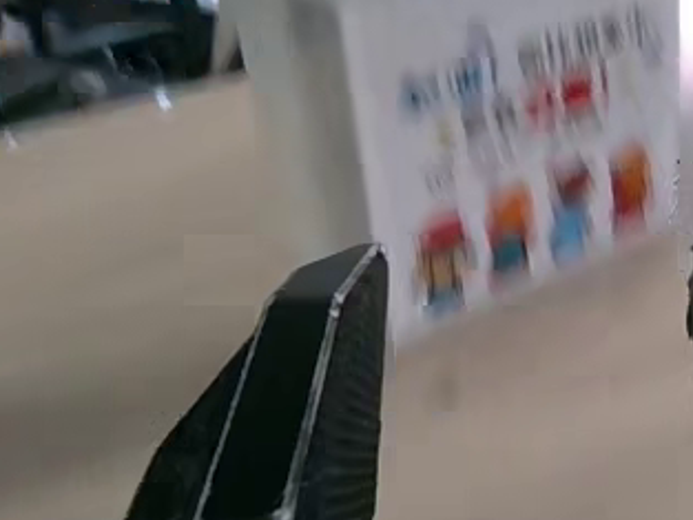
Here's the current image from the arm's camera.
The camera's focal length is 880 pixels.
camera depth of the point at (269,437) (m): 0.07
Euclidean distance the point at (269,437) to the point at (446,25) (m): 0.23
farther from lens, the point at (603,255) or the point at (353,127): point at (603,255)
